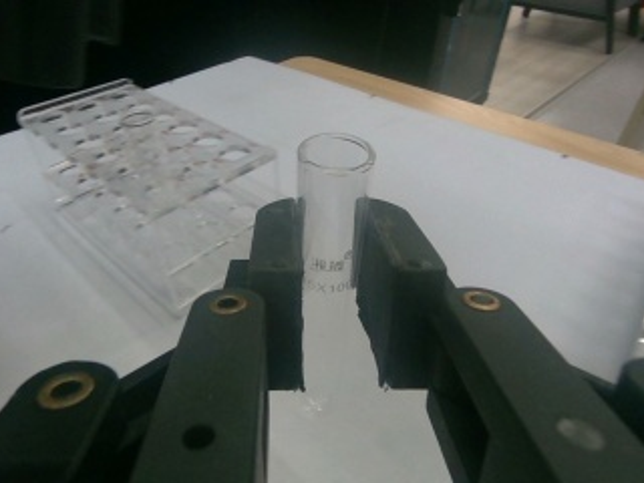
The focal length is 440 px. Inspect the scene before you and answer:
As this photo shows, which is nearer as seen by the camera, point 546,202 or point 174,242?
point 174,242

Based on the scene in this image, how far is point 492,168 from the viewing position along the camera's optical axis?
0.37 meters

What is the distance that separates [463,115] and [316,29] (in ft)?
3.04

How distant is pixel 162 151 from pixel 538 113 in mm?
2254

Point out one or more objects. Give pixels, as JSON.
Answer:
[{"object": "glass tube", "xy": [333, 216]}, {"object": "clear rack", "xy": [147, 168]}]

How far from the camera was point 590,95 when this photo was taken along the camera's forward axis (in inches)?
91.18

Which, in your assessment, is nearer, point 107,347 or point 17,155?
point 107,347

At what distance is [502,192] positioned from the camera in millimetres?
341

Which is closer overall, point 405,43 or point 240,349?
point 240,349

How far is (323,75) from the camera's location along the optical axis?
579 mm

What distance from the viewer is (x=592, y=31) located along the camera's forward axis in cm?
327.2

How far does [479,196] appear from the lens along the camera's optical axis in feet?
1.10

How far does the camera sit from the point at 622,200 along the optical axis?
336mm

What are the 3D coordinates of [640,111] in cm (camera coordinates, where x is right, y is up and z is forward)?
(93.3, 38.1, 132.9)

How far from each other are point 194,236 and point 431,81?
1.46m

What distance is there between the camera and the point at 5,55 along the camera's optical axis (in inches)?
3.55

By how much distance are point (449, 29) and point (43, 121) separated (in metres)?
1.45

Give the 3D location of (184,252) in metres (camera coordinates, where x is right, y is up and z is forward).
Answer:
(-0.075, -0.006, 0.235)
